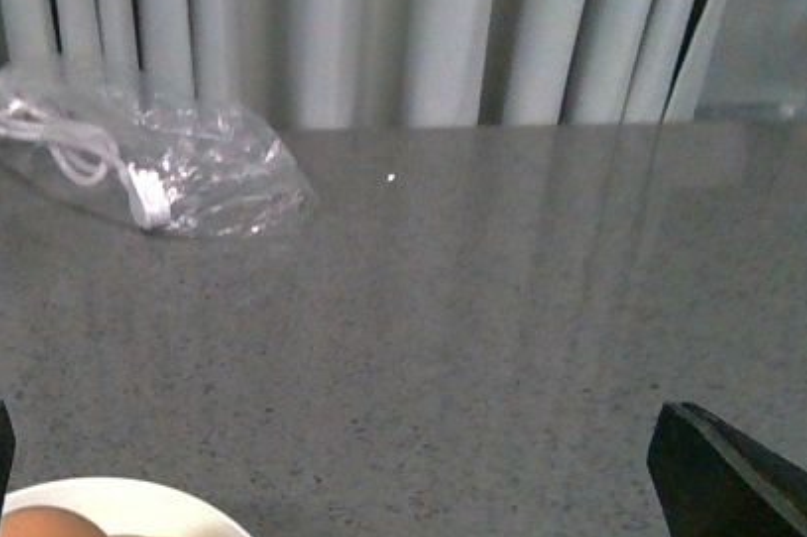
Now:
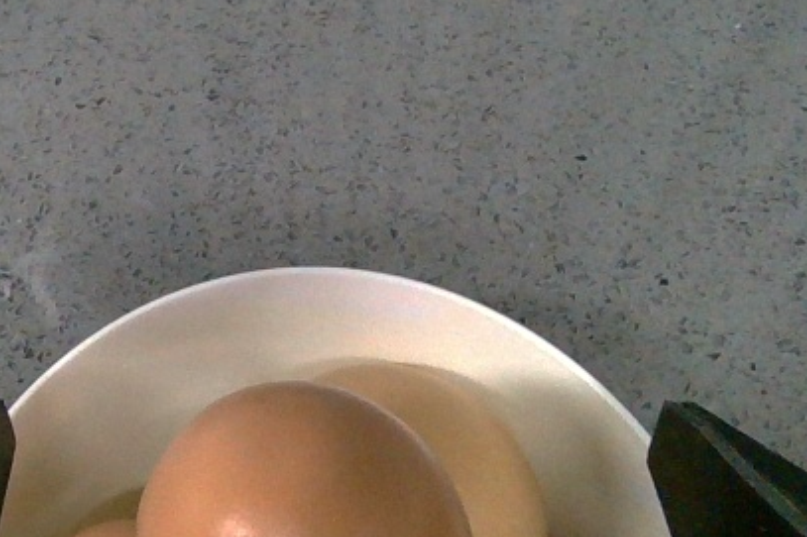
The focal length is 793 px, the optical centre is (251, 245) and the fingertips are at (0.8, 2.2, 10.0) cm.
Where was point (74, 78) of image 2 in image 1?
out of view
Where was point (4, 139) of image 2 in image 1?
out of view
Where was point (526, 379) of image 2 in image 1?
[207, 535]
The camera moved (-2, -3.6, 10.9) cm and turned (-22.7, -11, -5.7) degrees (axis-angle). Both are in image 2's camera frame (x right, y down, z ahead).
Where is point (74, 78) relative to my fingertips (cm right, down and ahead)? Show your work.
In image 1: out of view, so can't triangulate
Estimated depth ≈ 25.4 cm
Right of the camera = (x − centre x) × depth / focal length = (74 − 251) × 25.4 / 793 = -5.7 cm
Down from the camera = (y − centre y) × depth / focal length = (78 − 245) × 25.4 / 793 = -5.3 cm
Offset = (right, down, depth) − fingertips = (-5.7, -5.3, 25.4) − (0.8, 2.2, 10.0) = (-6.5, -7.5, 15.4) cm
Would the fingertips close on that exact spot? no
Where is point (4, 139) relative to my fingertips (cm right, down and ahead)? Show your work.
In image 1: out of view, so can't triangulate
Estimated depth ≈ 23.8 cm
Right of the camera = (x − centre x) × depth / focal length = (4 − 251) × 23.8 / 793 = -7.4 cm
Down from the camera = (y − centre y) × depth / focal length = (139 − 245) × 23.8 / 793 = -3.2 cm
Offset = (right, down, depth) − fingertips = (-7.4, -3.2, 23.8) − (0.8, 2.2, 10.0) = (-8.2, -5.4, 13.8) cm
Would the fingertips close on that exact spot? no
